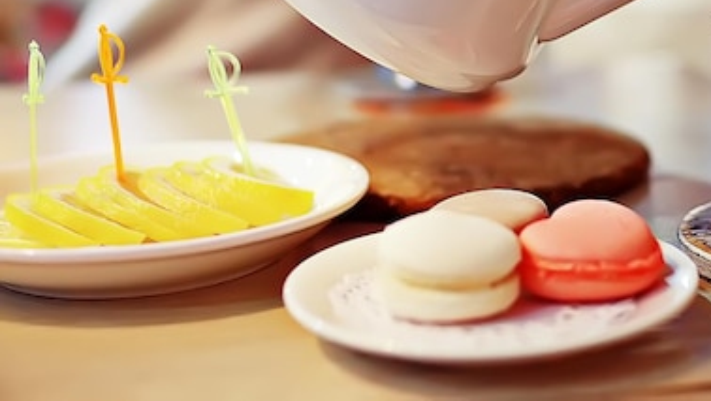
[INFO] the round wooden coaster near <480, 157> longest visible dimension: 16.0 cm
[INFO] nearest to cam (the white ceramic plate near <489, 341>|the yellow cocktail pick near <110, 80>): the white ceramic plate
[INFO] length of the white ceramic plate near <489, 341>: 12.3 cm
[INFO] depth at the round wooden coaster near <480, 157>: 78.6 cm
